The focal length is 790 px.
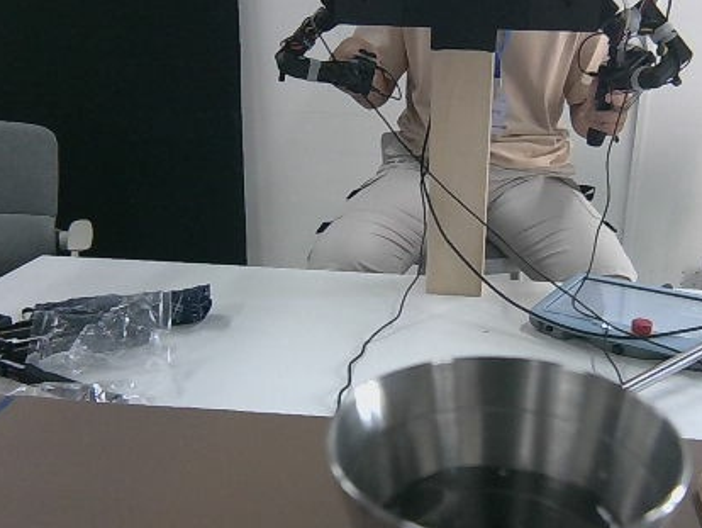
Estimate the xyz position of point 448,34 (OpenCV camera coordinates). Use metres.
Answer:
(0.147, -0.346, 1.182)

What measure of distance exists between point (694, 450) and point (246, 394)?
54.3cm

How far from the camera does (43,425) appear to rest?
2.371 feet

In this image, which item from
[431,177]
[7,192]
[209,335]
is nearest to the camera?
[209,335]

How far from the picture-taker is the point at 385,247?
1.503 metres

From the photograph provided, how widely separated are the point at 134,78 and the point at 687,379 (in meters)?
1.971

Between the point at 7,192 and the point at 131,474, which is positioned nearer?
the point at 131,474

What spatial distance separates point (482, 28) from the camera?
46.02 inches

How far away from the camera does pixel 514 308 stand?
1.250 metres

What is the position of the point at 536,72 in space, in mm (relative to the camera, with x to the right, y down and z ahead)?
(391, -405, 1635)

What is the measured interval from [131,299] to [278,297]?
0.865 feet

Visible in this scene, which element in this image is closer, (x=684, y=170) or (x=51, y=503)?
(x=51, y=503)

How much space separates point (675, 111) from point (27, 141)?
1912 millimetres

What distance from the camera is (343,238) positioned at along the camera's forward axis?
1.502 meters

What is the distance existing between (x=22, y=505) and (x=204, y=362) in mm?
473

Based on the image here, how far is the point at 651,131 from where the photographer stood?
245.3cm

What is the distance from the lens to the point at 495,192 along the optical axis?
64.90 inches

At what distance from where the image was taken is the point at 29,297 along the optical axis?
1.297 meters

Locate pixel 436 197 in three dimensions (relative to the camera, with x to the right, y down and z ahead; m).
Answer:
(0.138, -0.107, 1.261)

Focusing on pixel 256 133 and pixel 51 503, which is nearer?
pixel 51 503

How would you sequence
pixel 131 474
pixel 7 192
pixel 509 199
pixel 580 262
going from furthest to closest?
pixel 7 192, pixel 509 199, pixel 580 262, pixel 131 474

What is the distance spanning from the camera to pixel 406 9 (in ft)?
3.881

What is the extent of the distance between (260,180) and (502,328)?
5.286 feet
